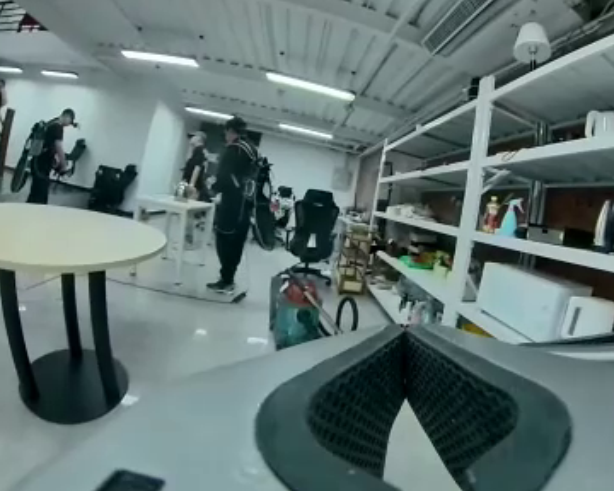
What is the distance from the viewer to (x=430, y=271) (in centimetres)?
196.7

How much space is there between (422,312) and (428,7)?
8.428 ft

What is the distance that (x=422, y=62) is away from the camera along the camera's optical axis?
2290 mm

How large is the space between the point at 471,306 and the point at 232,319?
174.5 centimetres

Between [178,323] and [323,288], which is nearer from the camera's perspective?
[178,323]

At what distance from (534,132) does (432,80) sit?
195.8 centimetres

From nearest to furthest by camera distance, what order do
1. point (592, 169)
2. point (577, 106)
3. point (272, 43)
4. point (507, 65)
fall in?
point (592, 169) → point (577, 106) → point (507, 65) → point (272, 43)

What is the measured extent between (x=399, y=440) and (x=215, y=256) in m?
3.31

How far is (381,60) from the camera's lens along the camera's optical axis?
2.47m

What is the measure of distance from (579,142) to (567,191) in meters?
0.79

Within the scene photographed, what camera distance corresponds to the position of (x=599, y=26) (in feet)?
1.66

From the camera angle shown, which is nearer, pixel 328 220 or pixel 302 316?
pixel 302 316

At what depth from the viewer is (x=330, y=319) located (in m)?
1.77

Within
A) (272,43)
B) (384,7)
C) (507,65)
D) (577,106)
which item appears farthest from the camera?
(272,43)

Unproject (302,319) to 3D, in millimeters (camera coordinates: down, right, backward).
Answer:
(492, -40, -1777)

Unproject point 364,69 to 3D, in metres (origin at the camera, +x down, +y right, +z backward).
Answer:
(-2.327, 0.617, -2.891)

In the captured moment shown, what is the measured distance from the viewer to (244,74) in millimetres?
3655

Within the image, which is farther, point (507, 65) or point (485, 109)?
point (507, 65)

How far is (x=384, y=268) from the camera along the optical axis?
115.50 inches

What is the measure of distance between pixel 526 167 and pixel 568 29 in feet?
3.78

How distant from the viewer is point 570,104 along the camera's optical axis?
772mm

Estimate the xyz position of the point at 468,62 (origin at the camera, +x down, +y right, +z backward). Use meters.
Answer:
(-1.631, 1.321, -1.605)

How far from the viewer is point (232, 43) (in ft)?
9.80
